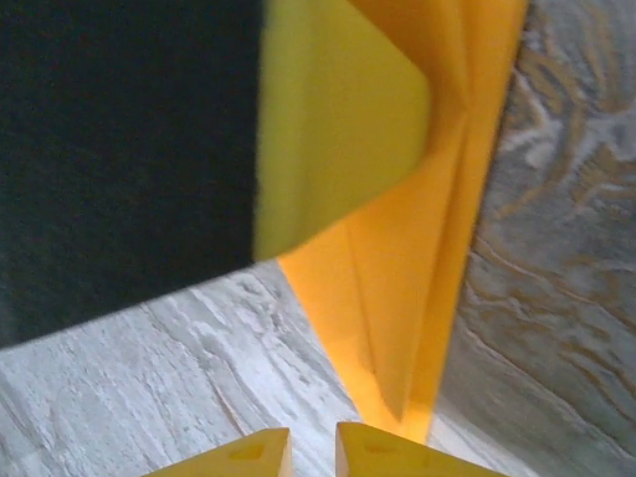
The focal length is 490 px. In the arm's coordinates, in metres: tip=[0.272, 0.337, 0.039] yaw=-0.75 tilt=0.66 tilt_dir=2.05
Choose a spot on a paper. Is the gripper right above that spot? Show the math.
Paper: at (408, 290)
Where the gripper would land: (369, 402)
Error right in the picture ≈ 0.009 m
Error up in the picture ≈ 0.029 m
Picture right, in the arm's axes = (cos(yaw), sin(yaw)) = (cos(-0.75), sin(-0.75)) = (0.732, -0.682)
Picture up, in the arm's axes = (-sin(yaw), cos(yaw)) = (0.682, 0.732)
Move = error right × picture right + error up × picture up = 0.009 × (0.732, -0.682) + 0.029 × (0.682, 0.732) = (0.026, 0.015) m
New position = tip + move = (0.272, 0.337) + (0.026, 0.015) = (0.298, 0.352) m
Length of the move = √(0.026² + 0.015²) = 0.030 m
Lined up (within 0.02 m)? 0.030 ≥ 0.02, so no
